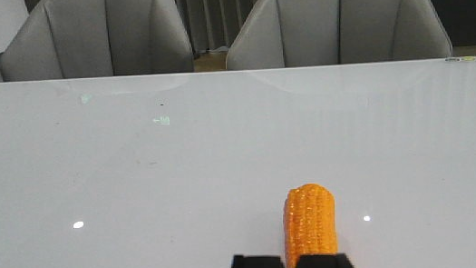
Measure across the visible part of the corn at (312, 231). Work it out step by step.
Physical size ≈ 4.2 cm
Edge pixels: (284, 233), (336, 231)
Size in pixels = √((336 - 284)² + (233 - 231)²) = 52 px
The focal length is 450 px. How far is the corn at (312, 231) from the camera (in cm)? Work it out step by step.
Depth = focal length · physical size / size in pixels = 450 · 4.2 / 52 = 36.3 cm
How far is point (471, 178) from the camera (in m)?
0.477
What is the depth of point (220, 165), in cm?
54.9
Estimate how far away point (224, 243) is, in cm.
41.3
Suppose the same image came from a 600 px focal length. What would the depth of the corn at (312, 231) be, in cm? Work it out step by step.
Depth = focal length · physical size / size in pixels = 600 · 4.2 / 52 = 48.5 cm
